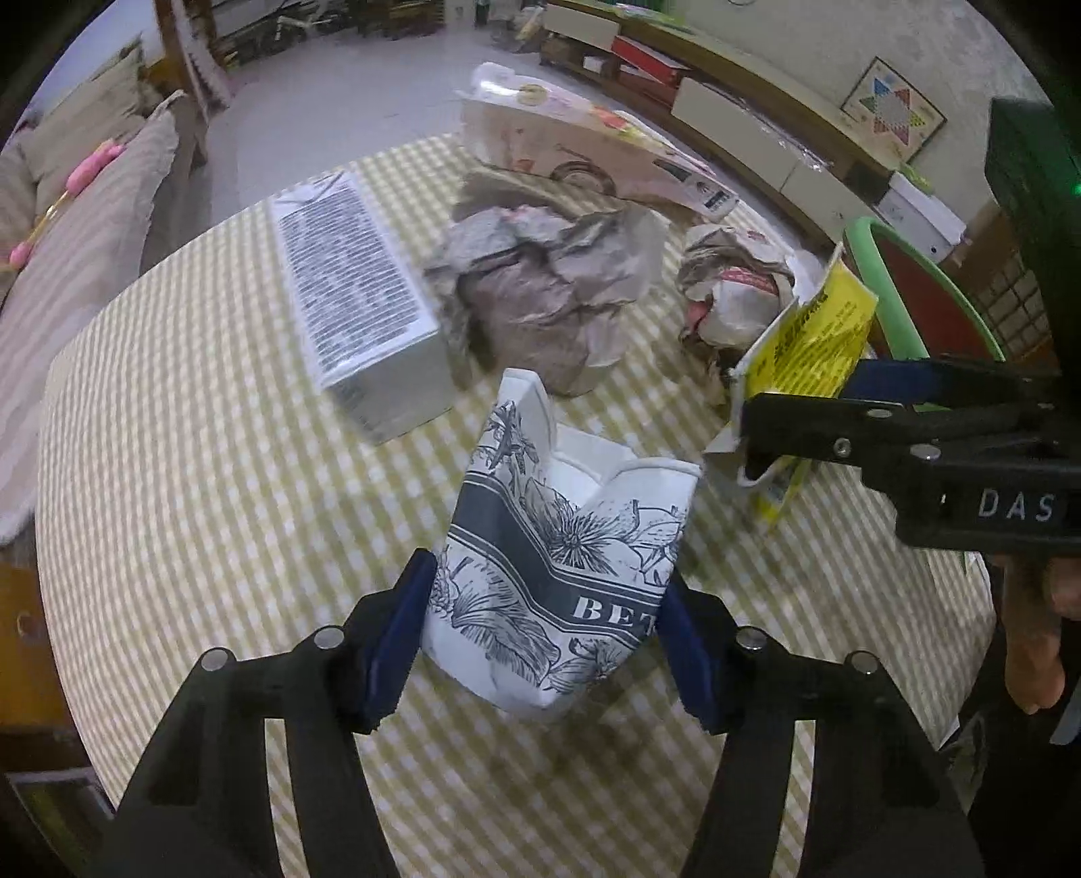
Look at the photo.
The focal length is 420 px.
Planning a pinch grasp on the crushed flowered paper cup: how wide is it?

5.6 centimetres

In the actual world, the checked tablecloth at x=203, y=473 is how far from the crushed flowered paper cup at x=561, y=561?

14.9 centimetres

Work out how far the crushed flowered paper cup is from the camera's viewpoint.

10.6 centimetres

